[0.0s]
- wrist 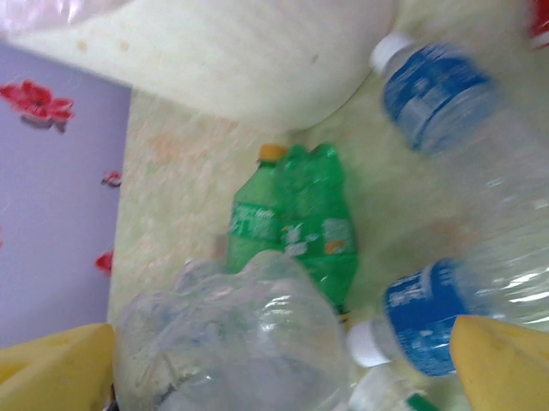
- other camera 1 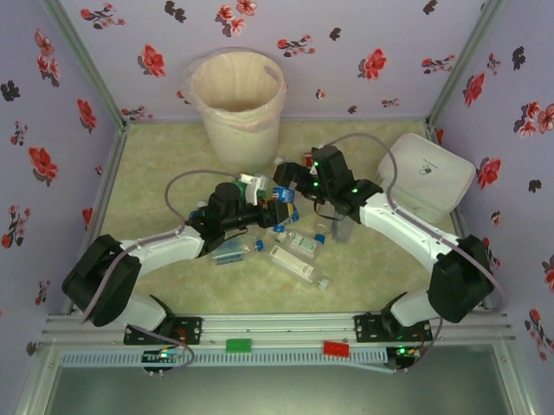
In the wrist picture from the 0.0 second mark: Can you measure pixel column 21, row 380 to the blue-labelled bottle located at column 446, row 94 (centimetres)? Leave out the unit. 23
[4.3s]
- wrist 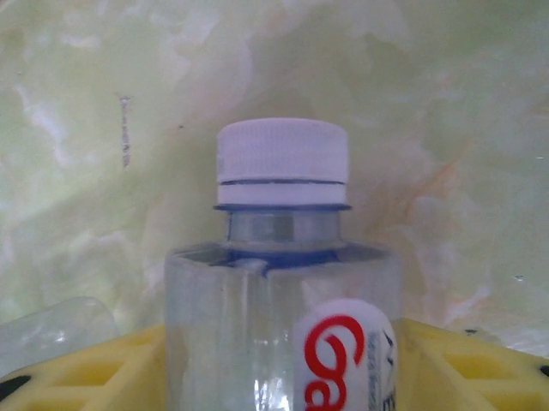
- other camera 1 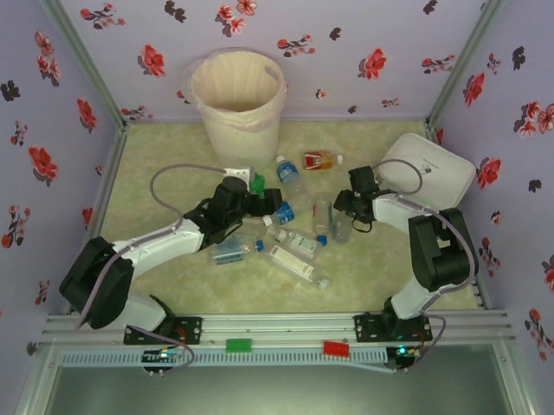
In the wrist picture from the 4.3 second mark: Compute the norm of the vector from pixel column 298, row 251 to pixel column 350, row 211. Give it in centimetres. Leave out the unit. 4
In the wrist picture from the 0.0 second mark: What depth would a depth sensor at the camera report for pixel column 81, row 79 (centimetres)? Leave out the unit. 68
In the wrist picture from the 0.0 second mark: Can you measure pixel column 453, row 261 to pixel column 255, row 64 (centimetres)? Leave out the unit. 19
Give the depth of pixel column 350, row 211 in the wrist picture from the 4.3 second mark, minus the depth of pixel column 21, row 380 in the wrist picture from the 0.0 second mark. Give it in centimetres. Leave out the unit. 4
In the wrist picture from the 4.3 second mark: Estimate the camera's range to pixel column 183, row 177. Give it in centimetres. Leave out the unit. 12
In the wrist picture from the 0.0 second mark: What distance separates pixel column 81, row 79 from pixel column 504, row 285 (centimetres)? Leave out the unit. 78
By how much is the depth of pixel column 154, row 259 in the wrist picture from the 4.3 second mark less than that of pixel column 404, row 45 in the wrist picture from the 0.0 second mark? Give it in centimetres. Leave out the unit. 12
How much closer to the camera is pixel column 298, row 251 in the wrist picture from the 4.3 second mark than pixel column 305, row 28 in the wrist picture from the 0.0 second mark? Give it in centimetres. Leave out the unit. 18
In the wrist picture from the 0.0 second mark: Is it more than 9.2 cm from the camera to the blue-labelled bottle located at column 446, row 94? yes
